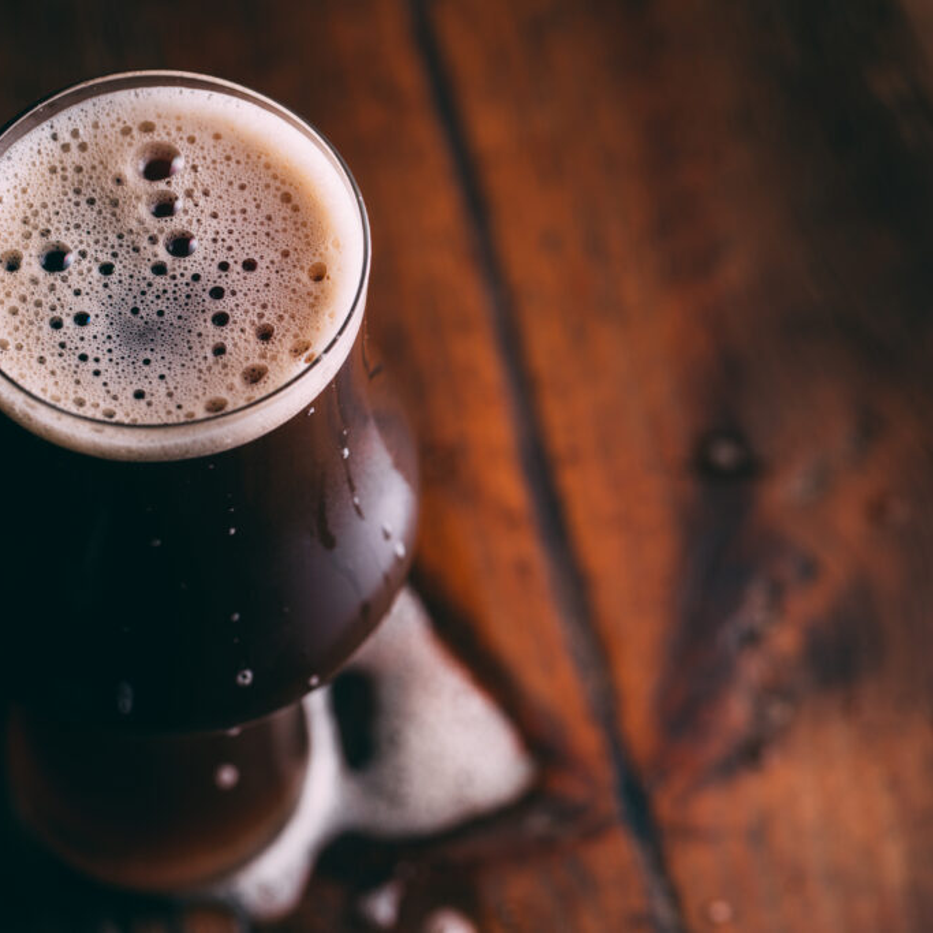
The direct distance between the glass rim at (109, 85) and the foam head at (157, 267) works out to 0.031m.
